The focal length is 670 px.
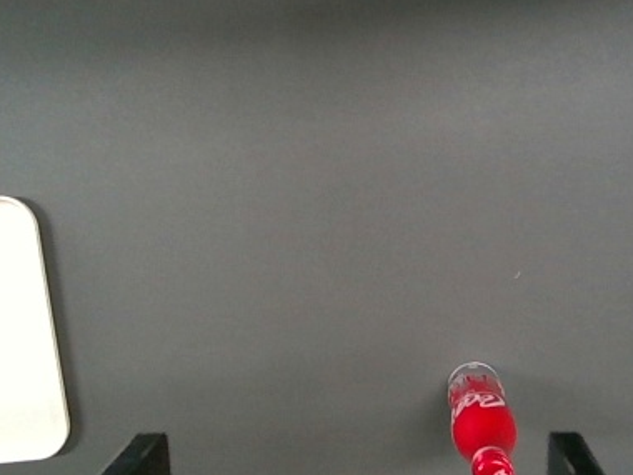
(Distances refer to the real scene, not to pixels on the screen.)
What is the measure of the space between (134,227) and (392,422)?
0.310m

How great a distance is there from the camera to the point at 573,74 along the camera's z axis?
57.7 cm

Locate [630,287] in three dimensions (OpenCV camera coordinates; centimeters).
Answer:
(29.0, 4.7, 58.6)

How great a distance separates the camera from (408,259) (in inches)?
24.39

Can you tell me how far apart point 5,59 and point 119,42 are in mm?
109

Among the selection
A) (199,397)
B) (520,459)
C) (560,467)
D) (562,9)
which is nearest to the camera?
(560,467)

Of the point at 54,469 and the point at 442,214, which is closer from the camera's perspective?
the point at 442,214

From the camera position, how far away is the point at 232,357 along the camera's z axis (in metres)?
0.658

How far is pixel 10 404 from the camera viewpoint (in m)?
0.700

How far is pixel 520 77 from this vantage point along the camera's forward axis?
23.08 inches

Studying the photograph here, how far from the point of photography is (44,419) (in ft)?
2.283

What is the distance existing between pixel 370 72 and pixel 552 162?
7.40 inches

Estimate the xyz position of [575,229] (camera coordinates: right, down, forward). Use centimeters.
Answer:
(23.9, -0.7, 58.9)

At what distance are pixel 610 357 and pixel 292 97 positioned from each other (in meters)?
0.385

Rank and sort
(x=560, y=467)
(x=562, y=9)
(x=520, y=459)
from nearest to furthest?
(x=560, y=467) → (x=562, y=9) → (x=520, y=459)

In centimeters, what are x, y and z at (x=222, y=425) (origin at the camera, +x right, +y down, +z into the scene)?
(-9.0, 18.4, 66.7)

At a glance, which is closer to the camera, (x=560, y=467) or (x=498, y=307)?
(x=560, y=467)

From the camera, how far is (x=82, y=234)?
2.193 feet

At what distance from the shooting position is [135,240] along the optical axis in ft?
2.168

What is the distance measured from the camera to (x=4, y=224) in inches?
26.62

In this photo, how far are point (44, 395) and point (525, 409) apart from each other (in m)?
0.469

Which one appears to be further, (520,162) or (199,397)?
(199,397)

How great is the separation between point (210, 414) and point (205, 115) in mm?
289
